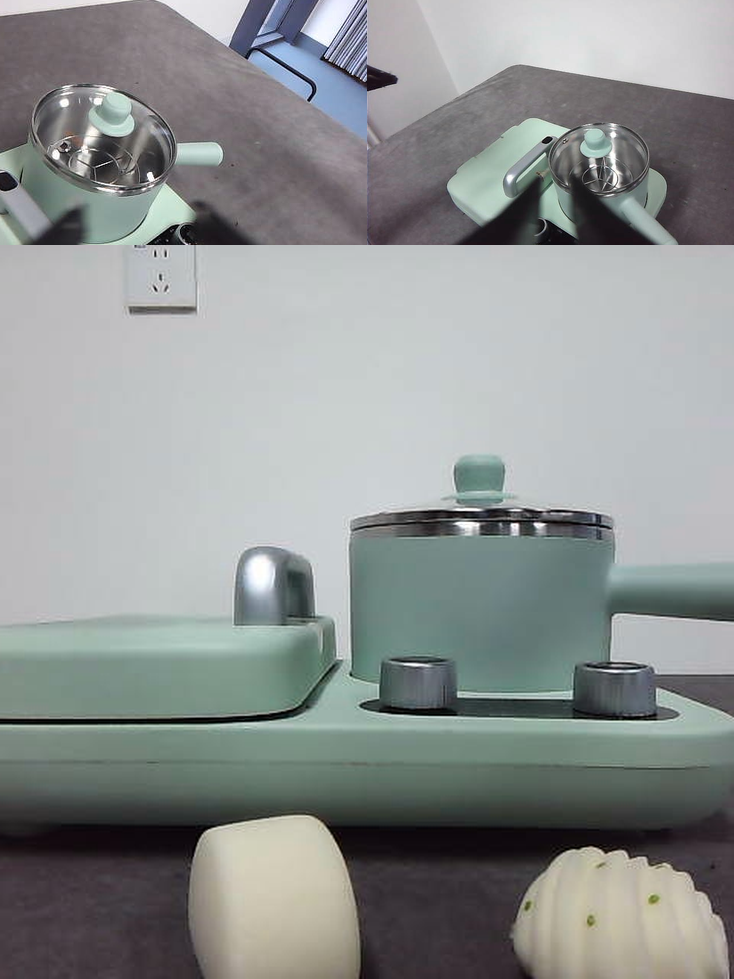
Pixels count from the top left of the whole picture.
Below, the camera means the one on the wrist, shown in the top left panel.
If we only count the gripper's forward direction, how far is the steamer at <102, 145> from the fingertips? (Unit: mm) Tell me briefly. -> Looks like 275 millimetres.
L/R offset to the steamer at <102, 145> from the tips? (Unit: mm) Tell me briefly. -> 40 millimetres left, more or less.
